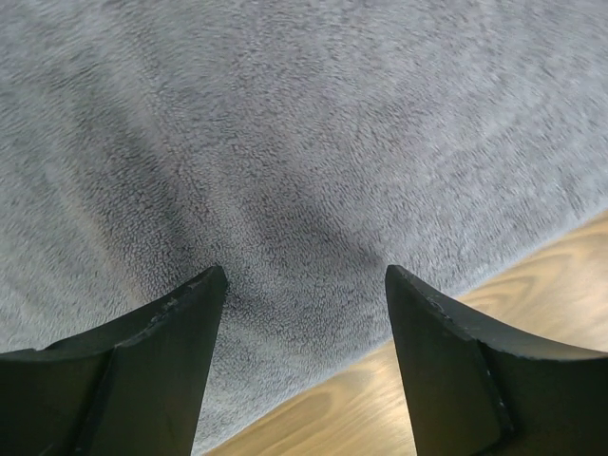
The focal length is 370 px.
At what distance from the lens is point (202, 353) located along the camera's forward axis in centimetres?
12.2

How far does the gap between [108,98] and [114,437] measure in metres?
0.11

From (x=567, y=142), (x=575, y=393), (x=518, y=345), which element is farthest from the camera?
(x=567, y=142)

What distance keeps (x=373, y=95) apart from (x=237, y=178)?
0.06m

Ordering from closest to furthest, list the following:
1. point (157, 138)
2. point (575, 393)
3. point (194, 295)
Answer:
point (575, 393) → point (194, 295) → point (157, 138)

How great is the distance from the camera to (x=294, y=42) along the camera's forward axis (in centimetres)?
13.0

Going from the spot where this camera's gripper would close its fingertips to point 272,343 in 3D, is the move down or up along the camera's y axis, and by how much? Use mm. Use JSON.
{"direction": "down", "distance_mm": 34}

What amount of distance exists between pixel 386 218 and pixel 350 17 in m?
0.08

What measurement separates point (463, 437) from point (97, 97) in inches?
5.75

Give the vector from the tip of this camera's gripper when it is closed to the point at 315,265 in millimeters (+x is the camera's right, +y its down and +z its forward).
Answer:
(7, -1, 5)

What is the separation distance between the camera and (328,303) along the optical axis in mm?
161

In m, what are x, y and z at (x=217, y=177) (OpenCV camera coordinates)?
(-0.032, -0.018, 0.140)

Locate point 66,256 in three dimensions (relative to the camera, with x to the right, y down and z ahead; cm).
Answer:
(-8.9, 1.2, 14.0)

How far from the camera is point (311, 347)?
16.5 centimetres

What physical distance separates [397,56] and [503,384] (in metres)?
0.12

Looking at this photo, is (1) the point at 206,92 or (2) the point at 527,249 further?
(2) the point at 527,249

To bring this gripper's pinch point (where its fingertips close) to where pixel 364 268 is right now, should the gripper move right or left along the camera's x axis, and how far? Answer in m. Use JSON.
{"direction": "right", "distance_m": 0.028}

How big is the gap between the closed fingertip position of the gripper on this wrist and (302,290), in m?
0.01

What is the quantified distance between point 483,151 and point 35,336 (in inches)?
7.65

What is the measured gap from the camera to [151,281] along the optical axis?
147 millimetres

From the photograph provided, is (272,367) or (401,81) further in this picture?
(272,367)

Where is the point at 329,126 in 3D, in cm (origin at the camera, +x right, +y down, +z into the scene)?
(1.0, -3.7, 14.0)

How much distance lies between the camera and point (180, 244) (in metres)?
0.14

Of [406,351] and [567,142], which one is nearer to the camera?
[406,351]

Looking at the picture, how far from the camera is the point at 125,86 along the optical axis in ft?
0.42

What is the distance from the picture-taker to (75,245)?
14.0cm

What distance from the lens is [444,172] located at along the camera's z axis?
0.494ft
